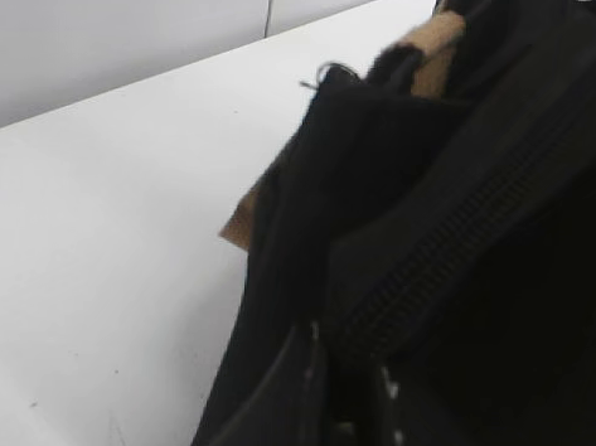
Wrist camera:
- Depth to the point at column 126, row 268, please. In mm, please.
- approx. 353 mm
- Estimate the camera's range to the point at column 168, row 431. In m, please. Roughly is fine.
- approx. 0.29 m
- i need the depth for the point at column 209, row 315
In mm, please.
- approx. 343 mm
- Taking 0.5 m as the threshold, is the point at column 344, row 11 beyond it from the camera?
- yes
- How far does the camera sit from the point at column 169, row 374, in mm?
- approx. 312 mm
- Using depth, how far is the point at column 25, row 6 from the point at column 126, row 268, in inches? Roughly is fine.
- approx. 8 in
